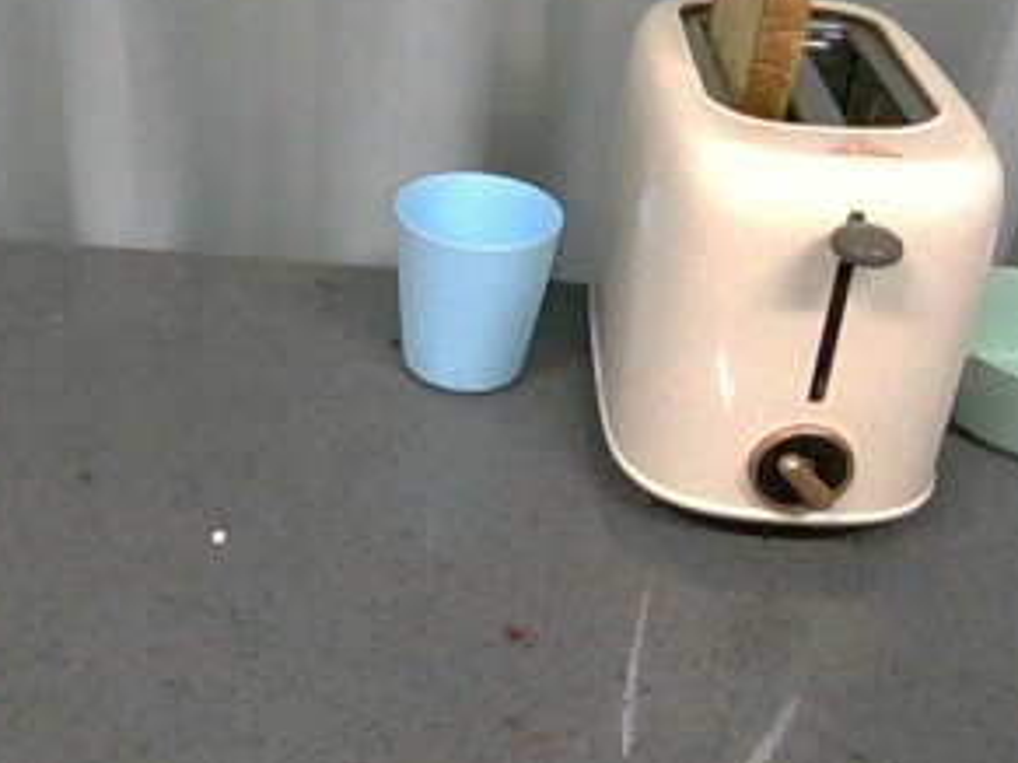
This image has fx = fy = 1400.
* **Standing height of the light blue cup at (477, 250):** 3.2 inches
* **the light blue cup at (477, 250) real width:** 2.6 inches
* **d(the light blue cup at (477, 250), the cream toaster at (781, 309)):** 5.8 inches
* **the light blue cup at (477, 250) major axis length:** 4.2 inches
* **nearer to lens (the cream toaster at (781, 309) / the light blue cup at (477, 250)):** the cream toaster
